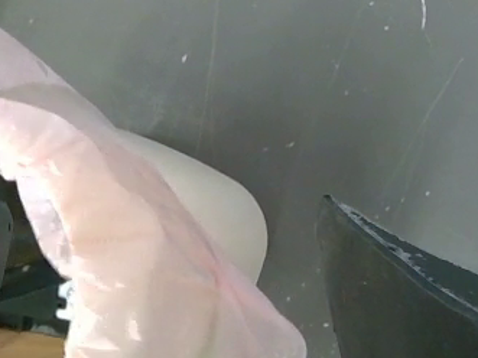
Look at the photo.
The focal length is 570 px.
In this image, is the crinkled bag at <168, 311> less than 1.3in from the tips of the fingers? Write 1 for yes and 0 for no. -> 0
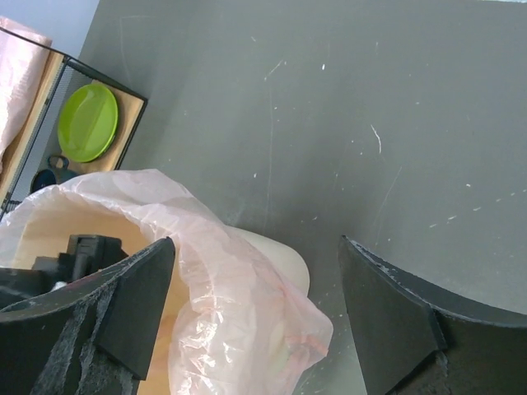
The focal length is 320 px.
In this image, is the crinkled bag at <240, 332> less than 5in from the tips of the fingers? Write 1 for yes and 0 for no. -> 1
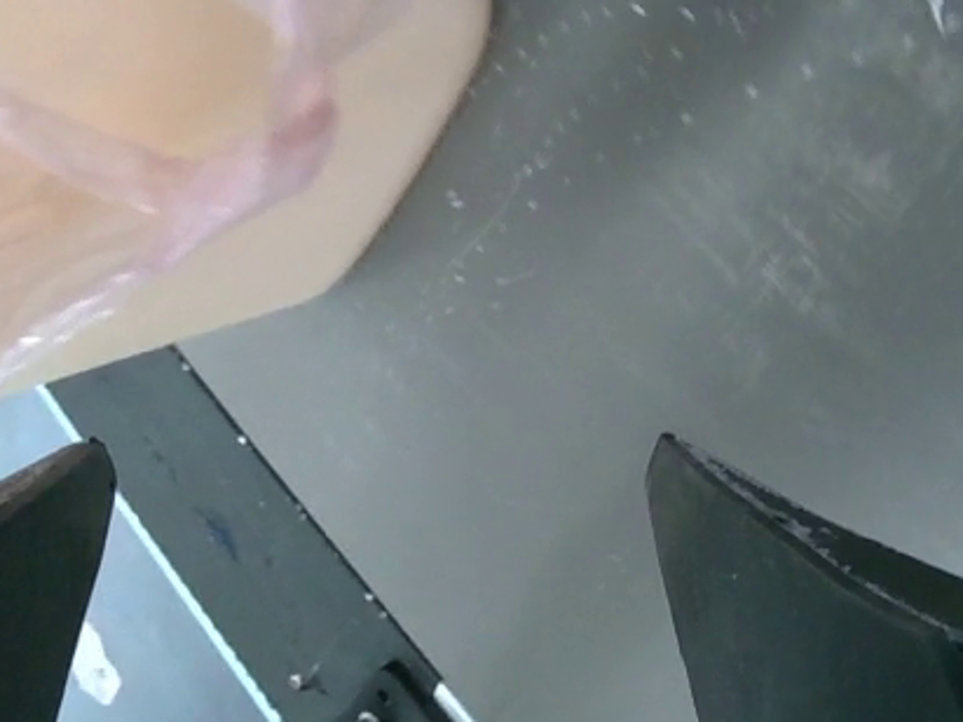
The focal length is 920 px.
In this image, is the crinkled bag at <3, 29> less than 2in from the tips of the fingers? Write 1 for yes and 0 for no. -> 0
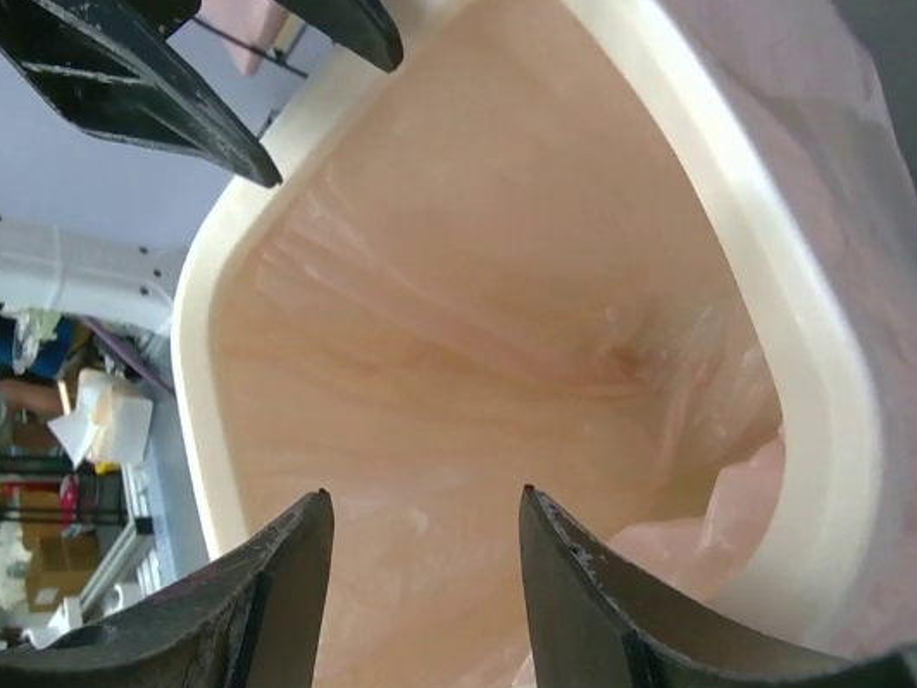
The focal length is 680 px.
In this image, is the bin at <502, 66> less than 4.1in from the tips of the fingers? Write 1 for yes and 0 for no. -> 0
